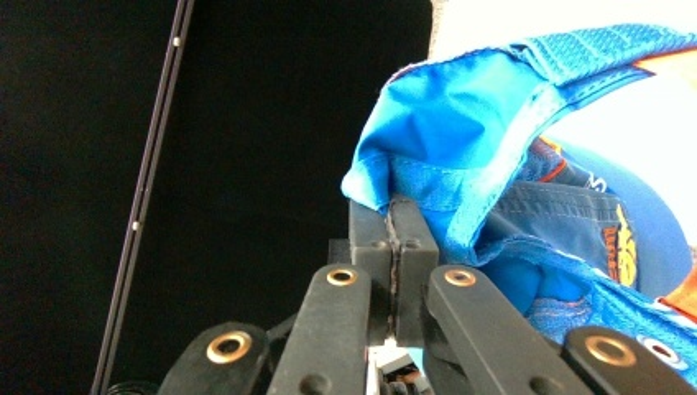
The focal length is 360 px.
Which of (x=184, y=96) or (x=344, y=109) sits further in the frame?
(x=344, y=109)

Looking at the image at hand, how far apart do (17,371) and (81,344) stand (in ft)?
0.531

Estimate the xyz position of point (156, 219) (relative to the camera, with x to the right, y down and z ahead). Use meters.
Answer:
(-0.581, 0.069, 1.084)

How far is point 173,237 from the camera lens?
1.114 m

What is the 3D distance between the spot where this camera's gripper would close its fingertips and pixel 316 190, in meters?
1.149

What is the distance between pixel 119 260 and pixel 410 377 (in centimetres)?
108.2

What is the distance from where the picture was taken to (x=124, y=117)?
99.8 cm

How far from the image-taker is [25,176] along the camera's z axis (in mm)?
940

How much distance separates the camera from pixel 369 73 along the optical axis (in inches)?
48.60

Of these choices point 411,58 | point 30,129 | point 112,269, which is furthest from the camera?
point 411,58

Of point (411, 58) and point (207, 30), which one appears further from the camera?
point (411, 58)

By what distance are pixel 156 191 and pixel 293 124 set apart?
0.466 metres

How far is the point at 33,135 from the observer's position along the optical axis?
0.930 meters

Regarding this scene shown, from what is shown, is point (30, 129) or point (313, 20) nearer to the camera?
point (30, 129)

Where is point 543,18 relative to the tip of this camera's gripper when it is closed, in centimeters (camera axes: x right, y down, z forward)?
(23.2, -22.6, 32.5)

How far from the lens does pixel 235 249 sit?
119.6 cm

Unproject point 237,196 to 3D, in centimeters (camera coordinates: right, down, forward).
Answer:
(-35.9, -0.1, 116.3)

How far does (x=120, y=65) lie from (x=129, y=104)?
106 millimetres

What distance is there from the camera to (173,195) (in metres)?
1.089

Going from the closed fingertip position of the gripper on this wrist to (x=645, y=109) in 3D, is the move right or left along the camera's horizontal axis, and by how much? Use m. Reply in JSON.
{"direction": "right", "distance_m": 0.260}

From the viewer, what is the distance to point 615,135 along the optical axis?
0.339 meters

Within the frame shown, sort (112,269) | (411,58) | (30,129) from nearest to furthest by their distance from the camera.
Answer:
(30,129) → (112,269) → (411,58)

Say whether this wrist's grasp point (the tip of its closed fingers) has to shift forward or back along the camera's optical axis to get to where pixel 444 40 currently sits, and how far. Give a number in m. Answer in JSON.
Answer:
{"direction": "forward", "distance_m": 0.510}

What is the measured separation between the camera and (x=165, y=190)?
3.533 feet

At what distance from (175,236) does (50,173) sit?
359mm

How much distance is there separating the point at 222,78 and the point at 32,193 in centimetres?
59.8

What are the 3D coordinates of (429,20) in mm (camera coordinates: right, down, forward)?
(293, -629, 1270)
